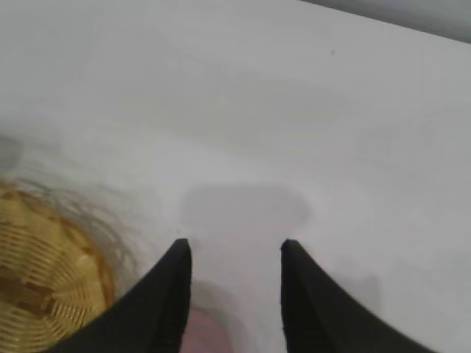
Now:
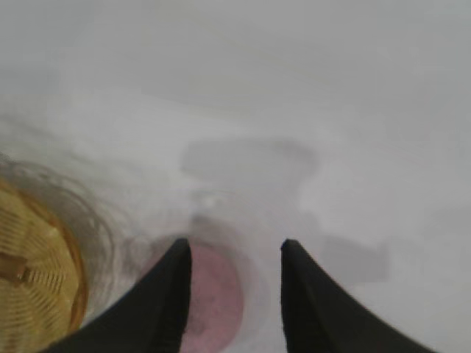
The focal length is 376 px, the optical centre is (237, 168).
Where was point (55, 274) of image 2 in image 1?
[80, 305]
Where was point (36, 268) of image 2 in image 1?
[61, 300]
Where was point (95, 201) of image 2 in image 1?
[121, 235]
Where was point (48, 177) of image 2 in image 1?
[77, 210]
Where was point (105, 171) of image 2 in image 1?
[132, 206]
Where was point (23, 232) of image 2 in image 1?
[51, 263]
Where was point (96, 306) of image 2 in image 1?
hidden
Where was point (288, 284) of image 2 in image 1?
on the gripper
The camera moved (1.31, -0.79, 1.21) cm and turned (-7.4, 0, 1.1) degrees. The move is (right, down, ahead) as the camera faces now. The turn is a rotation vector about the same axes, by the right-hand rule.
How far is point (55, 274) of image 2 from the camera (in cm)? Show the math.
Same point in image 1: (80, 305)
Lens distortion: small
Corrected for the turn = (80, 305) rotated by (7.4, 0, -1.1) degrees = (88, 255)
Shift in x = 88 - 55 = 33 px
Pixels from centre = 88 - 237 = -149 px
Depth = (focal length × move right - pixels from centre × move ahead) / shift = (376 × 1.31 - (-149) × 1.21) / 33 = (492.56 - (-180.29)) / 33 = 672.85 / 33 = 20.4 cm
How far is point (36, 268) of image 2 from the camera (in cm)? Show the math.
Same point in image 1: (61, 300)
Lens distortion: small
Corrected for the turn = (61, 300) rotated by (7.4, 0, -1.1) degrees = (69, 251)
Shift in x = 69 - 36 = 33 px
Pixels from centre = 69 - 237 = -168 px
Depth = (focal length × move right - pixels from centre × move ahead) / shift = (376 × 1.31 - (-168) × 1.21) / 33 = (492.56 - (-203.28)) / 33 = 695.84 / 33 = 21.1 cm
